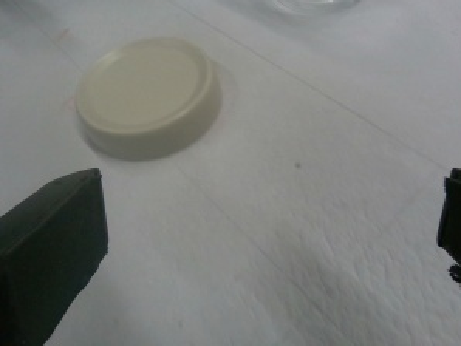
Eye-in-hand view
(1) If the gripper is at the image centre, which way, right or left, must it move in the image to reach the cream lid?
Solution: left
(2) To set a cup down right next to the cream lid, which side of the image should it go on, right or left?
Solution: left
